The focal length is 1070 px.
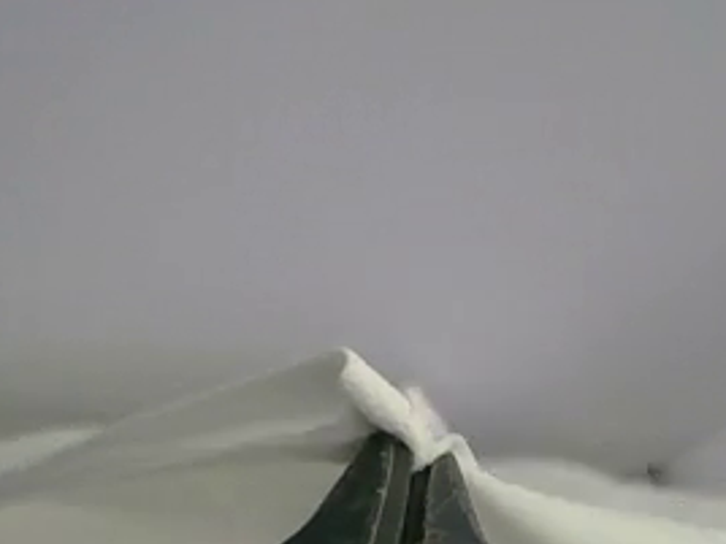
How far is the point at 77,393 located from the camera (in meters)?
0.581

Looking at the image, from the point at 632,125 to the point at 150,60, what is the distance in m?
0.217

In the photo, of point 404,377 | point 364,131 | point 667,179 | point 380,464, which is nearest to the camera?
point 380,464

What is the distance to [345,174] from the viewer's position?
45.6cm

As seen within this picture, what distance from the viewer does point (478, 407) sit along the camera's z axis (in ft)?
2.404

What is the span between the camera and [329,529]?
107mm

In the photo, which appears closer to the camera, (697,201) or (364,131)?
(364,131)

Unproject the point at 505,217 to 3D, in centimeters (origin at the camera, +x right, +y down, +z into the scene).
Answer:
(7.0, -2.6, 51.8)

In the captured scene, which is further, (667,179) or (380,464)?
(667,179)

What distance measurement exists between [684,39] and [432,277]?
0.608 ft

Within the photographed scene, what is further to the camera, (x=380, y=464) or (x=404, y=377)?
(x=404, y=377)

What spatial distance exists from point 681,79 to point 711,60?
0.047 feet

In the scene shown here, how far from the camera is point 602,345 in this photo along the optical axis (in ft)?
2.272

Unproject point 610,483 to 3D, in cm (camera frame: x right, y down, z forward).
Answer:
(23.0, 19.6, 96.6)

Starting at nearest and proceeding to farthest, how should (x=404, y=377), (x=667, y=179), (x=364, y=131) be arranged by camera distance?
(x=364, y=131) → (x=667, y=179) → (x=404, y=377)

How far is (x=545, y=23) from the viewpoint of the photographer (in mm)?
399

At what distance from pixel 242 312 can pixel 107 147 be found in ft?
0.504

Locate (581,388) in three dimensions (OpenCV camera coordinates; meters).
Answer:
(0.157, 0.084, 0.754)

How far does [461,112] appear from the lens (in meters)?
0.437

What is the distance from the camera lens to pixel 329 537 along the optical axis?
10.5 centimetres

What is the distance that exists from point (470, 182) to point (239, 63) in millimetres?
140

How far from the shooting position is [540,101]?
441mm

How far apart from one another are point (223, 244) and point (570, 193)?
16.6cm
